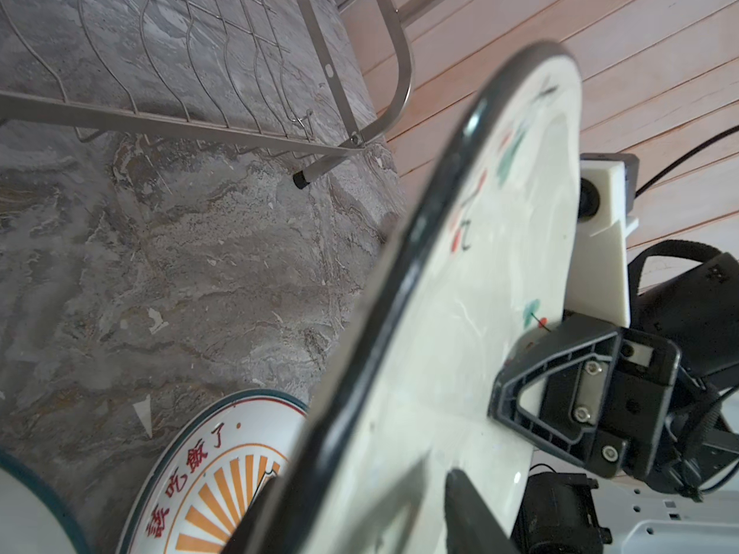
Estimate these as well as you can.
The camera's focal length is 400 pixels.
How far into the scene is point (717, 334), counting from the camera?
233 millimetres
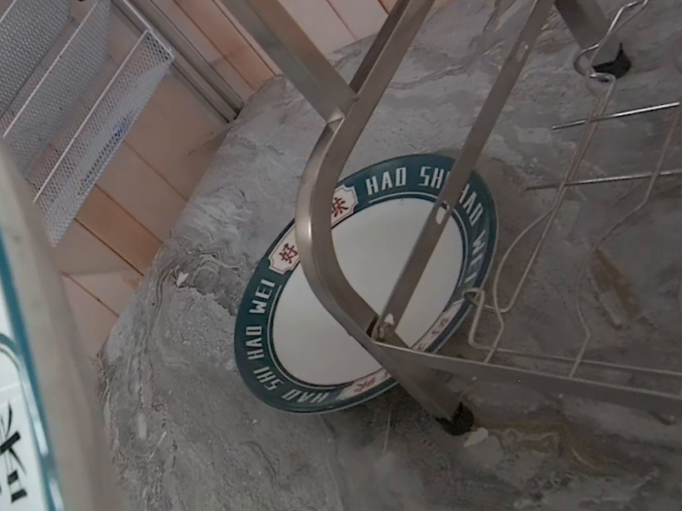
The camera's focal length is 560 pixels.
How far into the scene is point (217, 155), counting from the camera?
792 millimetres
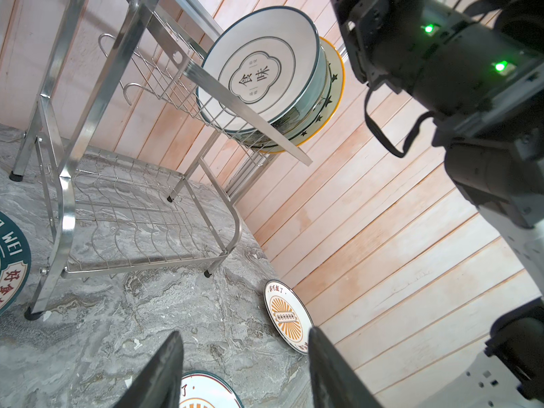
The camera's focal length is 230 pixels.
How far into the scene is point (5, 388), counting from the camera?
190 millimetres
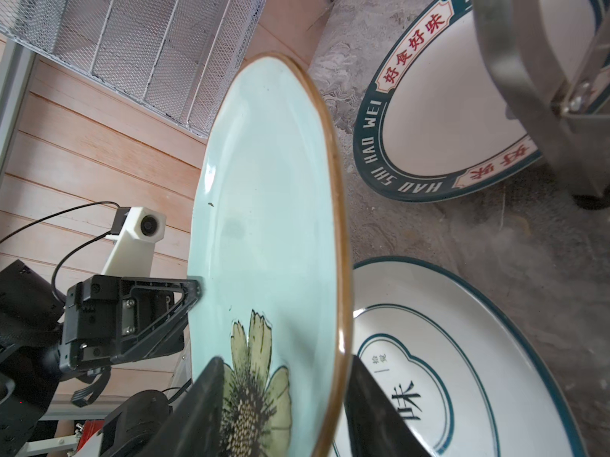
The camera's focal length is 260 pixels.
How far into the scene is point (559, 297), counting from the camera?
151 millimetres
